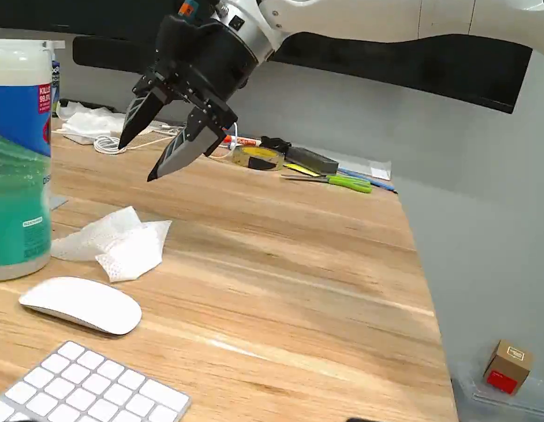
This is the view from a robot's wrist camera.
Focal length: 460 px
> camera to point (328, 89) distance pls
The camera is 128.7 centimeters from point (328, 89).
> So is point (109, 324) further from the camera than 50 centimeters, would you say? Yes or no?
No
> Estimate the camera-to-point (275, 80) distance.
About 129.2 centimeters.
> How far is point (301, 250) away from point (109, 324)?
They're about 32.5 centimeters apart.
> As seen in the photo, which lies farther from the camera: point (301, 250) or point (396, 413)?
Point (301, 250) is further.
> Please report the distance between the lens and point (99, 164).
I'd say 83.0 centimeters.
